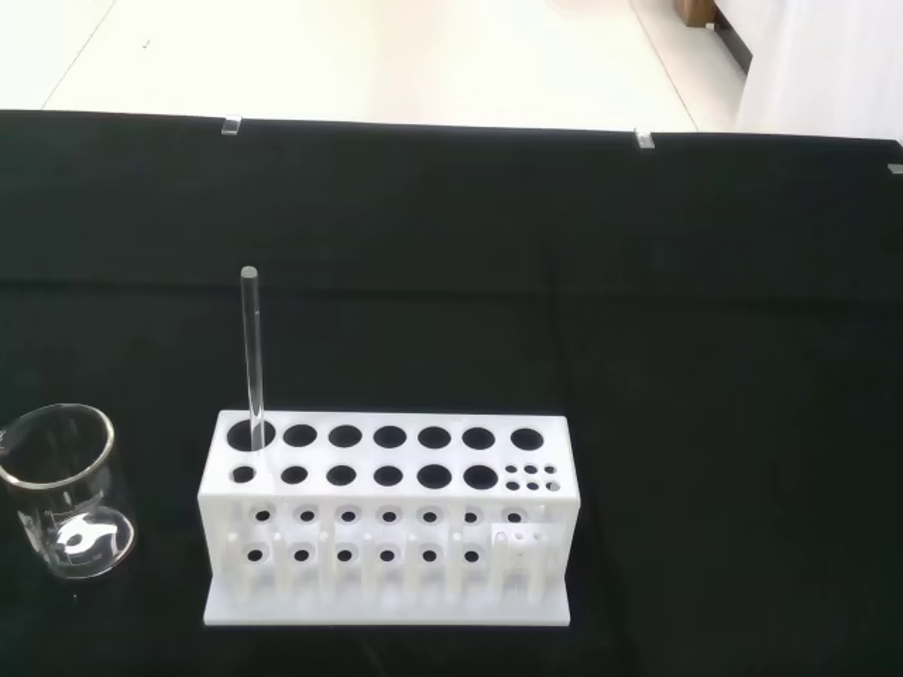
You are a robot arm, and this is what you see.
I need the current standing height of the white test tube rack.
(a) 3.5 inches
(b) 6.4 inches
a

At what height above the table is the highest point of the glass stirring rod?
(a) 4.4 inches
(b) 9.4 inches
b

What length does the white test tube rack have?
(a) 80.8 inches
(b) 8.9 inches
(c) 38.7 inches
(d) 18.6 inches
b

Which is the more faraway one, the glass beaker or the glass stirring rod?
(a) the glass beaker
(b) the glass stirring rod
a

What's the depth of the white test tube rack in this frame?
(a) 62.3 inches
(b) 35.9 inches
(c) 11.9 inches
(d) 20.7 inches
d

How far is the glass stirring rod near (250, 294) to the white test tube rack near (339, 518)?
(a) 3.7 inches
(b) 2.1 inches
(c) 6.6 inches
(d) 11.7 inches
c

